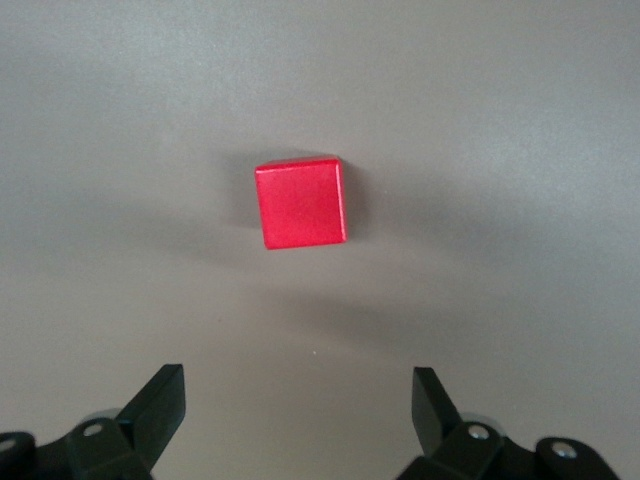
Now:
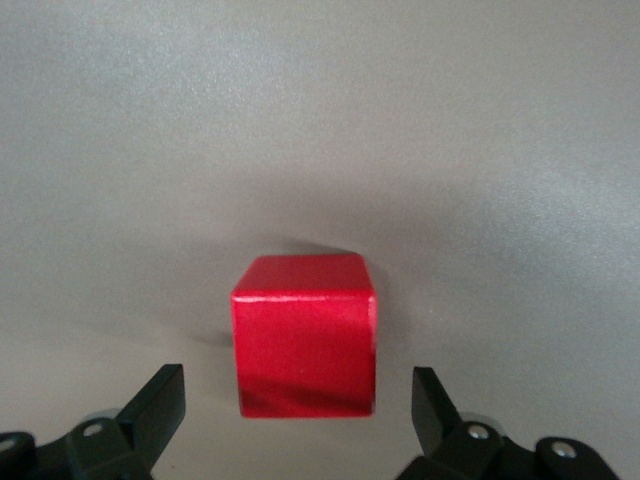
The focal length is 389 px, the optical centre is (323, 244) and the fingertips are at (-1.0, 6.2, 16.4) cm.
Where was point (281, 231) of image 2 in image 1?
[282, 140]
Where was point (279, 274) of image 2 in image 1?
[283, 161]
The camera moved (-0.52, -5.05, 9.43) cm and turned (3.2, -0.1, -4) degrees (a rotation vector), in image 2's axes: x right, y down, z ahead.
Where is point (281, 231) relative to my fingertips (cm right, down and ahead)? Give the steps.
Match in image 1: (282, 140)
Lens distortion: small
Corrected for the turn = (282, 140) rotated by (-3.2, 0.1, 4) degrees = (290, 160)
Disparity in y = 160 - 231 = -71 px
Pixels from centre = 160 - 244 = -84 px
Depth = (focal length · move down - pixels from centre · move ahead) / disparity = (389 · (-5.05) - (-84) · 9.43) / (-71) = (-1964.45 - (-792.12)) / (-71) = -1172.33 / (-71) = 16.5 cm
Right of the camera = (x - centre x) · depth / focal length = (281 - 323) · 16.5 / 389 = -1.8 cm
Down from the camera = (y - centre y) · depth / focal length = (231 - 244) · 16.5 / 389 = -0.6 cm
Offset = (right, down, depth) - fingertips = (-1.8, -0.6, 16.5) - (-1.0, 6.2, 16.4) = (-0.8, -6.8, 0.1) cm
Between the fingers? no
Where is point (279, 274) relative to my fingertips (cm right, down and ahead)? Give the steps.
Match in image 1: (283, 161)
Lens distortion: small
Corrected for the turn = (283, 161) rotated by (-3.2, 0.1, 4) degrees = (289, 181)
Disparity in y = 181 - 274 = -93 px
Pixels from centre = 181 - 244 = -63 px
Depth = (focal length · move down - pixels from centre · move ahead) / disparity = (389 · (-5.05) - (-63) · 9.43) / (-93) = (-1964.45 - (-594.09)) / (-93) = -1370.36 / (-93) = 14.7 cm
Right of the camera = (x - centre x) · depth / focal length = (279 - 323) · 14.7 / 389 = -1.7 cm
Down from the camera = (y - centre y) · depth / focal length = (274 - 244) · 14.7 / 389 = 1.1 cm
Offset = (right, down, depth) - fingertips = (-1.7, 1.1, 14.7) - (-1.0, 6.2, 16.4) = (-0.7, -5.1, -1.7) cm
Between the fingers? no
